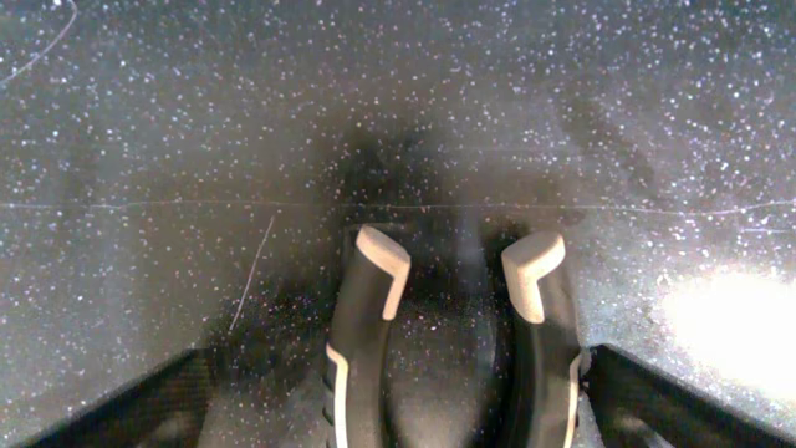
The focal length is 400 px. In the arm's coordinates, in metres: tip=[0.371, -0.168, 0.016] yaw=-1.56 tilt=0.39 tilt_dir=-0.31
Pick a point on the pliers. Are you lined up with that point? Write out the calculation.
Pliers: pixel (363, 336)
Spot straight below the gripper: (390, 374)
Error right in the image ≈ -0.006 m
Error up in the image ≈ 0.015 m
Image right, in the arm's axes = (cos(yaw), sin(yaw)) = (cos(-1.56), sin(-1.56)) = (0.011, -1.000)
Image up, in the arm's axes = (-sin(yaw), cos(yaw)) = (1.000, 0.011)
Move = error right * image right + error up * image up = -0.006 * (0.011, -1.000) + 0.015 * (1.000, 0.011) = (0.015, 0.006) m
Target = tip + move = (0.371, -0.168) + (0.015, 0.006) = (0.386, -0.162) m
Distance to move = sqrt(0.015^2 + 0.006^2) = 0.016 m
Lined up (within 0.02 m)? 0.016 < 0.02, so yes
